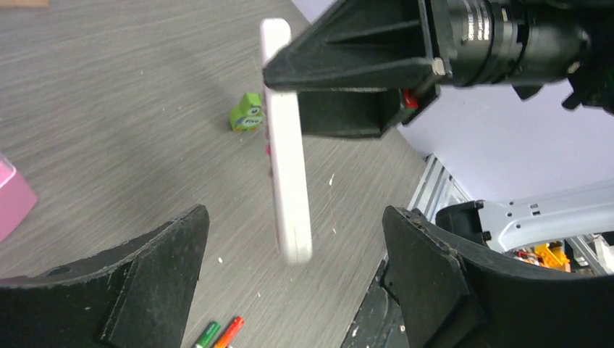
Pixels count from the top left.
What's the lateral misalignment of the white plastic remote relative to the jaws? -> 10 millimeters to the left
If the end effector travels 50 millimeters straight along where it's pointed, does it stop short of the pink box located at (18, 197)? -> Yep
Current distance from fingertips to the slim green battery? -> 239 millimeters
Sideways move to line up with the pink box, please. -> 232 millimeters to the left
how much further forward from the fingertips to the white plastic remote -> 50 millimeters
